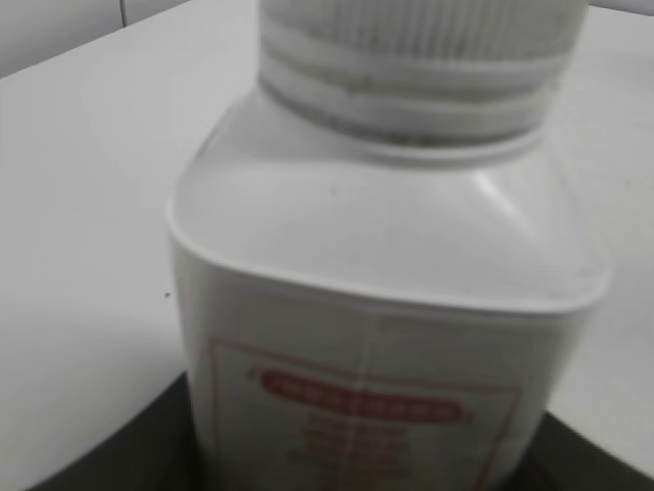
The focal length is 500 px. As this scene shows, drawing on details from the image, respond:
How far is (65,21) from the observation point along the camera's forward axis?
1.313 ft

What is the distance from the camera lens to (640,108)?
1.186 ft

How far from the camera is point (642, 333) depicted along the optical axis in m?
0.20

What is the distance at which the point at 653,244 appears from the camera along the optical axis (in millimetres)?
242

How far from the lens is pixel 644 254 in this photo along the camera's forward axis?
23.7cm

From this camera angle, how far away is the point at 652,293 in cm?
21.7

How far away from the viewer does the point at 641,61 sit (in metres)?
0.44

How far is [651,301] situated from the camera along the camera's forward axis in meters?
0.21

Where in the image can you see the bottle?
[378, 266]

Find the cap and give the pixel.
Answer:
(419,52)
